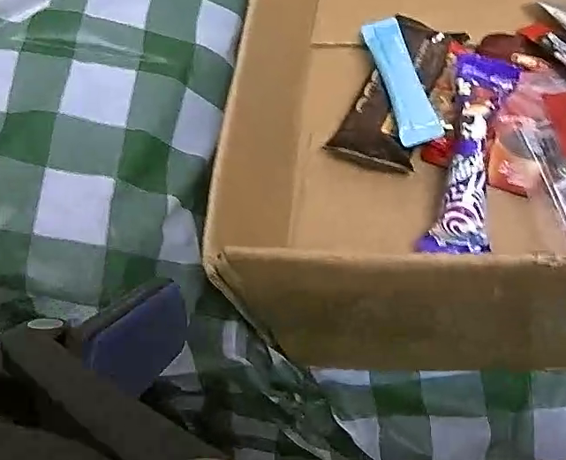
Q: Which has the lower depth value, the surface at (116, 160) or the surface at (290, 109)?
A: The surface at (116, 160)
Q: Find any snacks. Give the pixel, then the depth in m.
A: (537, 119), 0.35 meters
Q: I need to know which of the surface at (383, 298) and the surface at (509, 451) is farther from the camera.
A: The surface at (509, 451)
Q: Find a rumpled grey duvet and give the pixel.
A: No rumpled grey duvet in view
Q: Find the distance between the dark-brown wrapper and the camera. No need to be exact.
A: 0.38 meters
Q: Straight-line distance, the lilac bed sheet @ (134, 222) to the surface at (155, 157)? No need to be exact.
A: Can't see any lilac bed sheet
